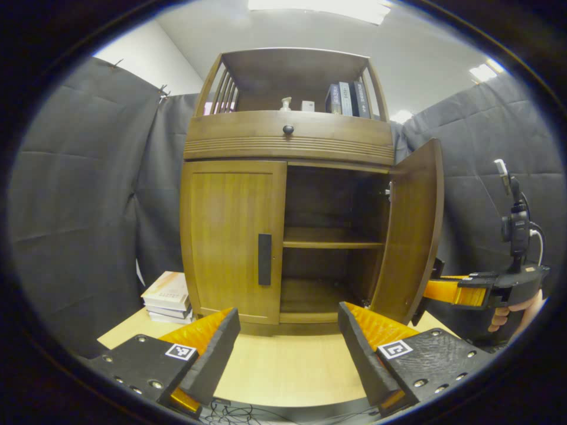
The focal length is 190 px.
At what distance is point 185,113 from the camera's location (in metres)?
0.970

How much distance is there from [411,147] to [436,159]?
1145 millimetres

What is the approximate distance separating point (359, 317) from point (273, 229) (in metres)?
0.368

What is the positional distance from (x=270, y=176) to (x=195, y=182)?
20.5 cm

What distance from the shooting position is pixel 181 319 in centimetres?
52.5

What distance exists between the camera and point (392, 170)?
0.416 m

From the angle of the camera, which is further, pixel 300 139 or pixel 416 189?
pixel 300 139

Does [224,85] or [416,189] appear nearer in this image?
[416,189]

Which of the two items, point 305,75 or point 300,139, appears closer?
point 300,139

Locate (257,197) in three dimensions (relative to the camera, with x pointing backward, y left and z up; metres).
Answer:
(-0.462, 0.065, 0.042)

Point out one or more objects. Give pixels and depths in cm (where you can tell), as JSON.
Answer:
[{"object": "dark handle", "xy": [264, 258], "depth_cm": 44.3}, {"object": "shoe cabinet", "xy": [287, 195]}, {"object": "counter", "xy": [287, 369]}]

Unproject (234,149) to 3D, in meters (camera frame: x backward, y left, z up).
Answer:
(-0.453, 0.128, 0.185)

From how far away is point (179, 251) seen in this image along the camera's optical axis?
0.960m

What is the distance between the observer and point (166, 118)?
0.931 metres

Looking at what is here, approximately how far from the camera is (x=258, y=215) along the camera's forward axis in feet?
1.530

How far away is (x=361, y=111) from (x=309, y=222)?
21.79 inches

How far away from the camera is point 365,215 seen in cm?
62.1

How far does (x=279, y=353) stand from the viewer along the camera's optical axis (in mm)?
427
